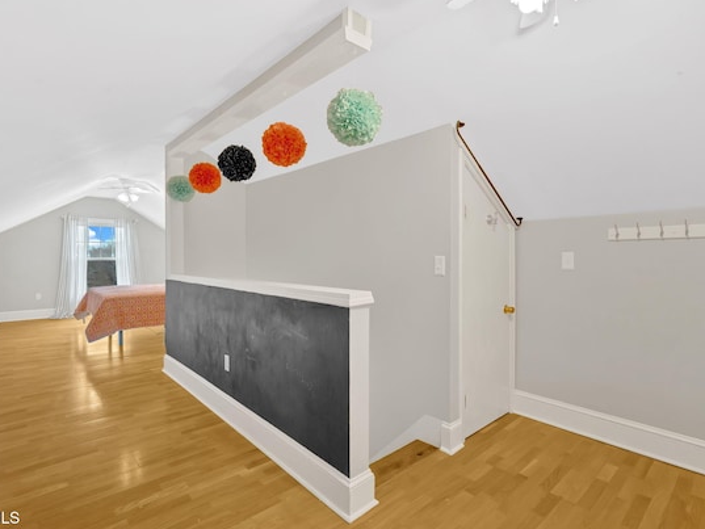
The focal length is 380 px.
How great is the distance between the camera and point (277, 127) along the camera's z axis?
77.2 inches

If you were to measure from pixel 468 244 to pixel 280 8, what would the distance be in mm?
1647

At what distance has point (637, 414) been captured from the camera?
227cm

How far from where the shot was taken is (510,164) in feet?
8.01

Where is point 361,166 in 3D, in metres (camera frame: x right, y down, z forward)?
(0.08, -0.80, 3.05)

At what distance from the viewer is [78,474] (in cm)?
211

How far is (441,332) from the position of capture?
8.07 ft

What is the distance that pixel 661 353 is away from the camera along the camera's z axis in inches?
86.0

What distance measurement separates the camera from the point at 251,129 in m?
3.61

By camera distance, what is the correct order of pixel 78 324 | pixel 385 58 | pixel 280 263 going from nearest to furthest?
pixel 385 58
pixel 280 263
pixel 78 324

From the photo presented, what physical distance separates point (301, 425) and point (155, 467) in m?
0.87

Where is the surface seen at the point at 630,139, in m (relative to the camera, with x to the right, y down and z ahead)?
(1.47, -0.66, 1.92)

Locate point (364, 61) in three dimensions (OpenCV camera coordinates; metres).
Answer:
(0.08, -1.25, 2.31)

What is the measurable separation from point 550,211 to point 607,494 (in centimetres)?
171

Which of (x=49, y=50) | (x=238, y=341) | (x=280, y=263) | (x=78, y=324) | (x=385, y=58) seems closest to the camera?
(x=49, y=50)

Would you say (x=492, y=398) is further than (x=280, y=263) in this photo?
No

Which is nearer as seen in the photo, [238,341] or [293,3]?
[293,3]

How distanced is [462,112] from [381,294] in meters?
1.40

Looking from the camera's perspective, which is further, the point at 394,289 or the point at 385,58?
the point at 394,289

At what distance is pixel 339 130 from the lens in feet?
5.68

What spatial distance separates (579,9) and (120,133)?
302 cm

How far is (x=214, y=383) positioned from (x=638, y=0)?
3372 millimetres

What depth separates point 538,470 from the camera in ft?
6.74
